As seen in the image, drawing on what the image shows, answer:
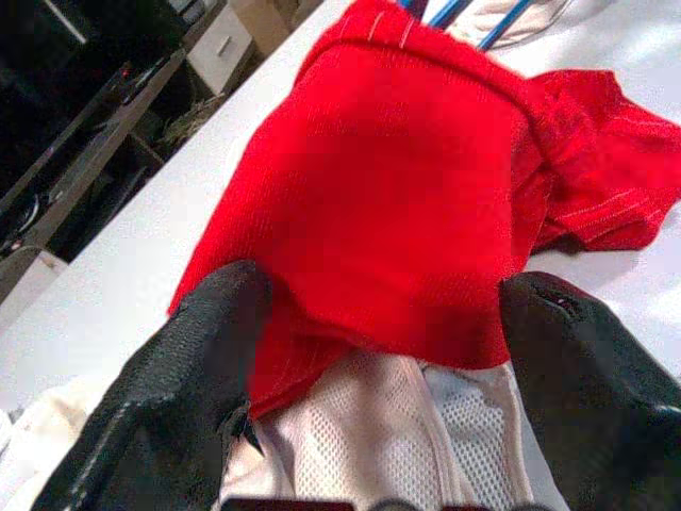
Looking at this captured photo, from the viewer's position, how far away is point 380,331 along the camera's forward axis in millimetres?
115

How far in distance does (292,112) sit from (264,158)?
16 mm

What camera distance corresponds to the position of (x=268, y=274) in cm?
11.3

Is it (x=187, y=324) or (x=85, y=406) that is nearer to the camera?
(x=187, y=324)

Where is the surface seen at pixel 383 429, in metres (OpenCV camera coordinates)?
(0.018, 0.082, 0.204)

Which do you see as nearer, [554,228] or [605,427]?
[605,427]

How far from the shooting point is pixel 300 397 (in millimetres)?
229

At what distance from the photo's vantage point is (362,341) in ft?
0.393

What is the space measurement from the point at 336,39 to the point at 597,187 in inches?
5.60

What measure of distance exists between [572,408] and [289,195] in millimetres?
78

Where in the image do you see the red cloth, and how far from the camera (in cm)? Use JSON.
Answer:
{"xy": [404, 213], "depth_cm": 12.0}

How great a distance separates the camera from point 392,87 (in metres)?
0.120

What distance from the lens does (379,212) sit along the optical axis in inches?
4.72

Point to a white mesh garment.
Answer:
[394, 427]

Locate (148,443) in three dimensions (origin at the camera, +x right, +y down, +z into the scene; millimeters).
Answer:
(-26, 25, 57)

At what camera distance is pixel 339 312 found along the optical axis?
0.115 metres

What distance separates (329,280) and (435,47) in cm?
7.2

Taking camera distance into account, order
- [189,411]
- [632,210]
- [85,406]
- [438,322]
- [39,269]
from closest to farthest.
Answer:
[189,411] → [438,322] → [632,210] → [85,406] → [39,269]

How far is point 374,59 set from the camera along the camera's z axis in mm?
121
